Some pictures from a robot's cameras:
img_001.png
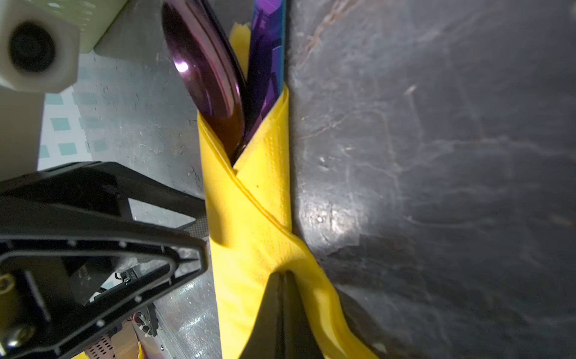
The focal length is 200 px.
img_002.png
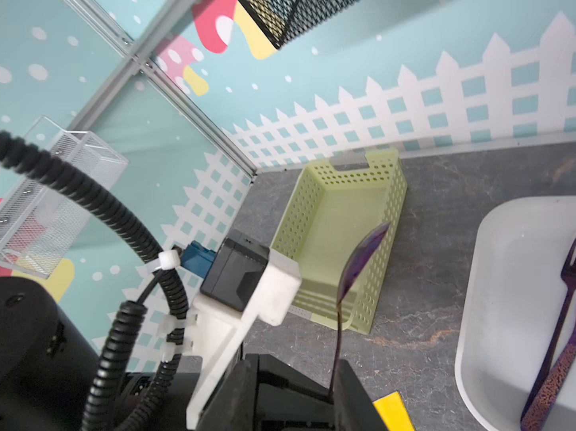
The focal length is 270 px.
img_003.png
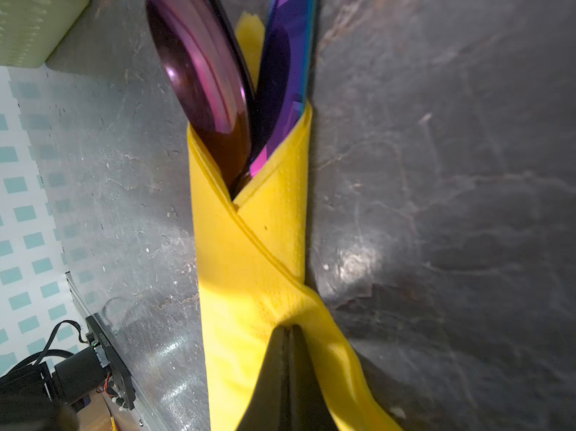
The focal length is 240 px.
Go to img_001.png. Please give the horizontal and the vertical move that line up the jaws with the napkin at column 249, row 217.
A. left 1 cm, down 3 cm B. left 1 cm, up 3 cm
B.
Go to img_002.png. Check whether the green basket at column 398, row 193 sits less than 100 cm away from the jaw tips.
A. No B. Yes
B.
